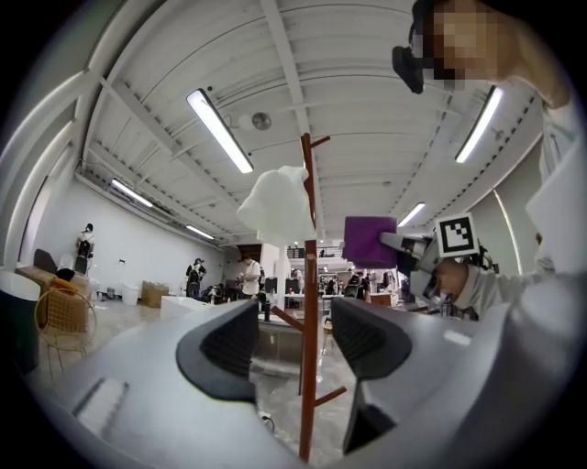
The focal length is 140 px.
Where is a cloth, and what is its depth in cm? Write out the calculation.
Location: (276, 209)
Endpoints: (238, 211), (308, 202)
Span in the image = sqrt((308 - 238)^2 + (211 - 202)^2) = 71 px
True span ≈ 17.0 cm
Depth = focal length * true span / span in the image = 140 * 17.0 / 71 = 33.5 cm
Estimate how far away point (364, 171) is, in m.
2.05
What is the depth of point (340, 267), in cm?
450.3
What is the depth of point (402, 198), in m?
2.58
